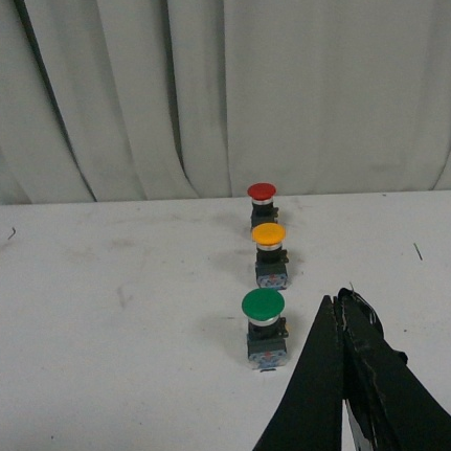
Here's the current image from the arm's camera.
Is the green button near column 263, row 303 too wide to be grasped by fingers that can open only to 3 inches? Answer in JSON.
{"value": false}
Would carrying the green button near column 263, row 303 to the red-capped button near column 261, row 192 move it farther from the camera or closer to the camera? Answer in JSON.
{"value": "farther"}
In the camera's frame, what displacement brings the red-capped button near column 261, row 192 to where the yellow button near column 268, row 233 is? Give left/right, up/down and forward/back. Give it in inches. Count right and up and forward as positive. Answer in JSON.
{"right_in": 0.5, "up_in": -2.0, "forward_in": -3.5}
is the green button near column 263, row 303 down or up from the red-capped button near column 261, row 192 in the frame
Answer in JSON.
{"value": "down"}
